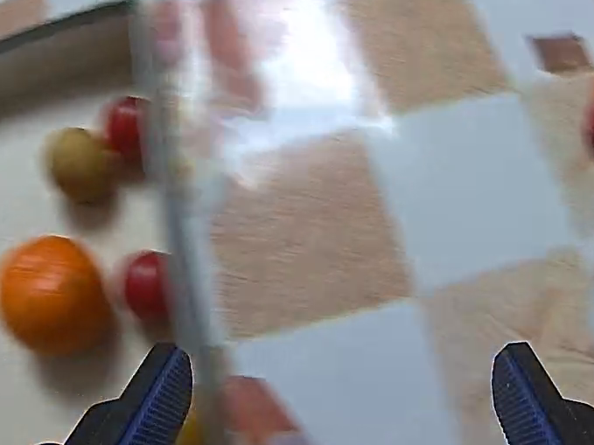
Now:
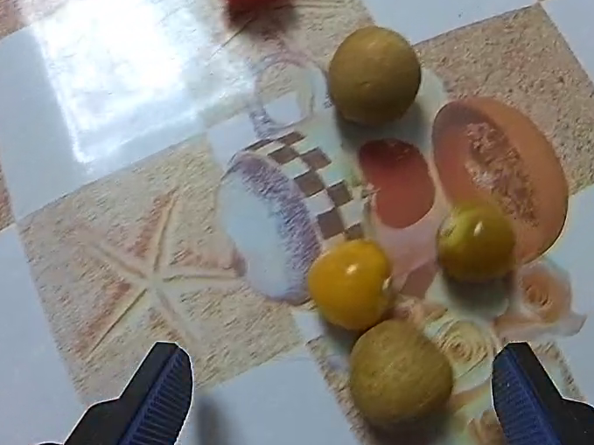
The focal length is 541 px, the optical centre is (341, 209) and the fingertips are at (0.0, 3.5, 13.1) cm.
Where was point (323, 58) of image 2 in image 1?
out of view
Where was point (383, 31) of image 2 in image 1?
out of view
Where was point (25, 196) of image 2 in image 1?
[427, 273]
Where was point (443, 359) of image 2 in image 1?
out of view
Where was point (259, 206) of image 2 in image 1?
out of view
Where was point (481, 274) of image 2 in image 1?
out of view
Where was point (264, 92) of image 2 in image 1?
out of view
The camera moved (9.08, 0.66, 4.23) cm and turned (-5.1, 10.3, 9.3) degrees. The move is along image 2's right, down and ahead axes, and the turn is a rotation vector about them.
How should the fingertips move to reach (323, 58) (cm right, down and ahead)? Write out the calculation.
In image 1: out of view, so can't triangulate
Depth by eye ≈ 16.3 cm
Right of the camera ≈ -0.6 cm
Down from the camera ≈ -4.7 cm
Offset = (right, down, depth) - fingertips = (-0.6, -4.7, 16.3) - (0.0, 3.5, 13.1) = (-0.6, -8.2, 3.2) cm
Would closing now pinch that exact spot? no
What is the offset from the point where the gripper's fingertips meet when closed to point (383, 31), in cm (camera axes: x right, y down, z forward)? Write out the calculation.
In image 1: out of view, so can't triangulate
Depth by eye ≈ 14.3 cm
Right of the camera ≈ 1.2 cm
Down from the camera ≈ -4.9 cm
Offset = (right, down, depth) - fingertips = (1.2, -4.9, 14.3) - (0.0, 3.5, 13.1) = (1.2, -8.4, 1.2) cm
Would closing now pinch that exact spot? no
